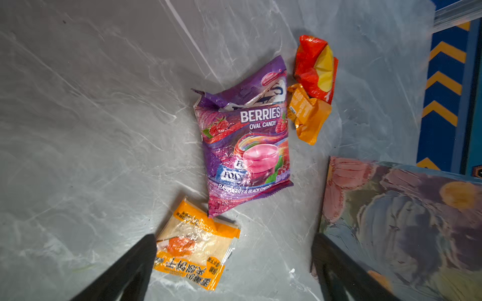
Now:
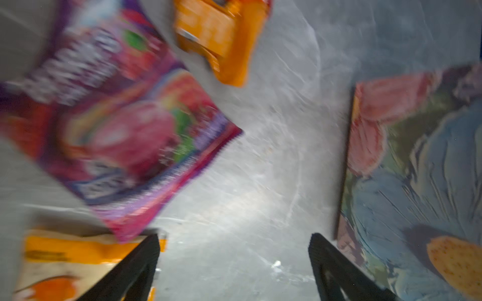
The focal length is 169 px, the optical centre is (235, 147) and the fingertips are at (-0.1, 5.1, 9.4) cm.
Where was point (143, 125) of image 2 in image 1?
[268, 155]
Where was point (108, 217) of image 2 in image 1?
[222, 196]
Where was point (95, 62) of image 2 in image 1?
[270, 118]
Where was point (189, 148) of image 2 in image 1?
[273, 178]
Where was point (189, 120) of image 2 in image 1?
[281, 164]
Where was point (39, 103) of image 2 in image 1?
[241, 124]
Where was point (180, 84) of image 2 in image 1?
[286, 145]
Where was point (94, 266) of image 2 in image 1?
[210, 235]
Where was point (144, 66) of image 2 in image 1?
[282, 129]
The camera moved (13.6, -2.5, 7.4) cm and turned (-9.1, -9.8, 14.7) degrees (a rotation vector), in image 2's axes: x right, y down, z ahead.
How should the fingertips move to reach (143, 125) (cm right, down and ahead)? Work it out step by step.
Match in image 1: (268, 155)
Lens distortion: small
Corrected for the turn = (268, 155) rotated by (9.1, 9.8, -14.7) degrees = (297, 115)
Shift in x = 297 − 143 = 154 px
Pixels from centre = 297 − 235 = 62 px
Depth = (focal length × move right − pixels from centre × move ahead) ÷ shift = (169 × 13.6 − 62 × 7.4) ÷ 154 = (2298.4 − 458.8) ÷ 154 = 1839.6 ÷ 154 = 11.9 cm
Right of the camera = (x − centre x) × depth ÷ focal length = (143 − 235) × 11.9 ÷ 169 = -6.5 cm
Down from the camera = (y − centre y) × depth ÷ focal length = (125 − 147) × 11.9 ÷ 169 = -1.5 cm
Offset = (right, down, depth) − fingertips = (-6.5, -1.5, 11.9) − (-0.1, 5.1, 9.4) = (-6.4, -6.6, 2.5) cm
Between the fingers? no
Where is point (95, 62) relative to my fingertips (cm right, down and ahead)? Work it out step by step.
Match in image 1: (270, 118)
Lens distortion: small
Corrected for the turn = (270, 118) rotated by (9.1, 9.8, -14.7) degrees = (291, 75)
Shift in x = 291 − 95 = 196 px
Pixels from centre = 291 − 235 = 56 px
Depth = (focal length × move right − pixels from centre × move ahead) ÷ shift = (169 × 13.6 − 56 × 7.4) ÷ 196 = (2298.4 − 414.4) ÷ 196 = 1884 ÷ 196 = 9.6 cm
Right of the camera ≈ -8.0 cm
Down from the camera ≈ -4.6 cm
Offset = (right, down, depth) − fingertips = (-8.0, -4.6, 9.6) − (-0.1, 5.1, 9.4) = (-7.9, -9.7, 0.2) cm
Between the fingers? no
